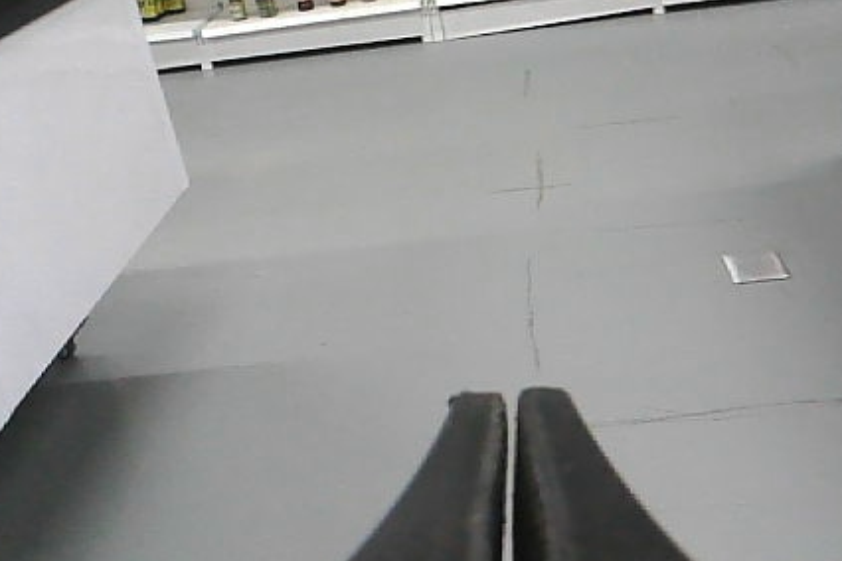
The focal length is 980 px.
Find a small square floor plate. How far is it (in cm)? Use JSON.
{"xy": [748, 269], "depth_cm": 201.3}
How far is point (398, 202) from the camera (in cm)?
255.6
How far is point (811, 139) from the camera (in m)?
2.583
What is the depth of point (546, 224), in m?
2.328
